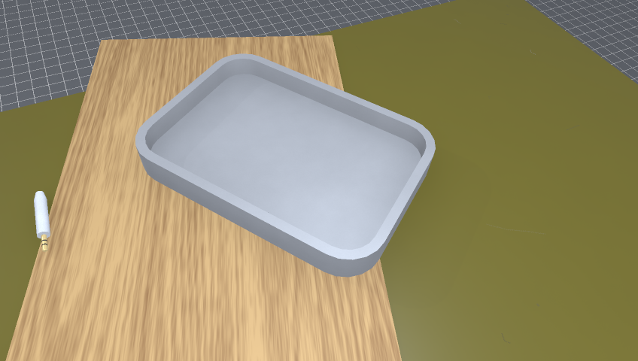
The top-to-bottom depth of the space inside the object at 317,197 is 0.7 in.
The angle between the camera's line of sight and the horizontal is 51°.
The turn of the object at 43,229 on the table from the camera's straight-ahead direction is 28°.
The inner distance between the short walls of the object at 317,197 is 8.0 in.
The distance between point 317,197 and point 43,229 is 7.9 in.
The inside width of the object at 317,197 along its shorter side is 5.5 in.
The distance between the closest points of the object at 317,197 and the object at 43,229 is 2.9 in.
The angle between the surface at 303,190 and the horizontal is 0°.
